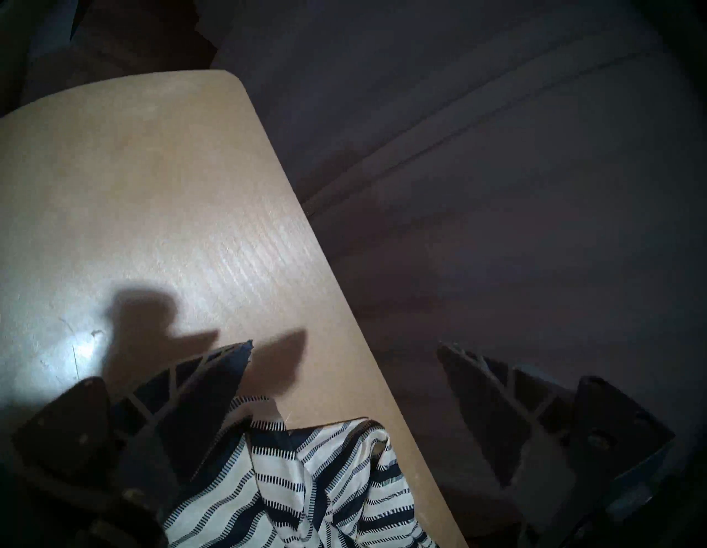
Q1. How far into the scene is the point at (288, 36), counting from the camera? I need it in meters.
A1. I'd say 0.743 m.

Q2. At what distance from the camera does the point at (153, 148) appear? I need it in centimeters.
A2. Maybe 18.1 cm.

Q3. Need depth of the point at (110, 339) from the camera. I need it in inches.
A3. It's 5.7 in away.

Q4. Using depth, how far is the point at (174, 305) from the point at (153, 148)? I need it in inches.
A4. Looks like 4.7 in.

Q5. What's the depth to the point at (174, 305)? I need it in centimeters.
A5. I'd say 17.7 cm.

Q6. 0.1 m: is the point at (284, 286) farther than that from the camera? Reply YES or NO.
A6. YES.

